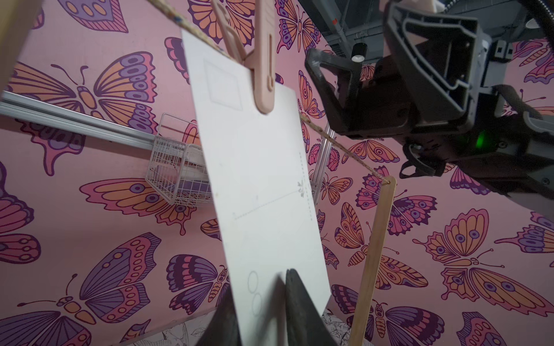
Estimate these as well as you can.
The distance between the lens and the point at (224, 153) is 7 cm.
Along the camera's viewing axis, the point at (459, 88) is 13 cm out.
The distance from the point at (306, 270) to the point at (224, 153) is 9 cm.
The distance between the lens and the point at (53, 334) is 34 cm.
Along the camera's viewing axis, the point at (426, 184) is 63 cm out.
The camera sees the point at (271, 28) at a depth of 10 cm.
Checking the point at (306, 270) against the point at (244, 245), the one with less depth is the point at (244, 245).
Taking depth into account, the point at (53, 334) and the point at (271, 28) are 56 cm apart.
